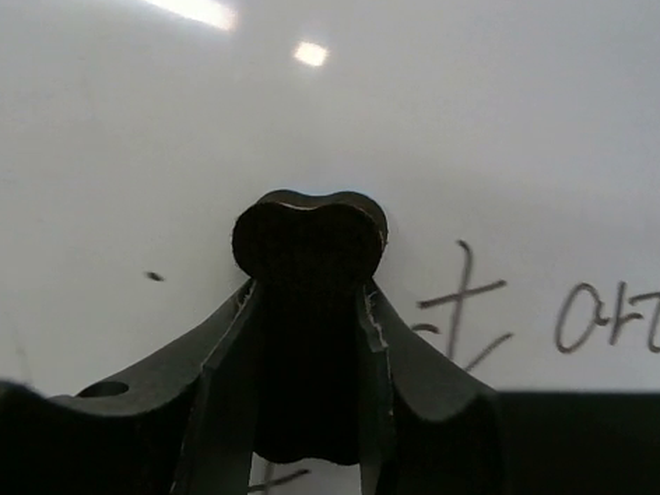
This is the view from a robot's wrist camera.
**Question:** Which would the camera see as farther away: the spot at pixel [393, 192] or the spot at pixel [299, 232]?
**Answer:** spot at pixel [393, 192]

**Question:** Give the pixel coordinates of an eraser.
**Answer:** [308, 237]

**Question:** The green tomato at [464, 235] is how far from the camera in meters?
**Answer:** Not in this picture

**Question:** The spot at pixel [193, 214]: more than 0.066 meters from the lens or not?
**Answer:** Yes

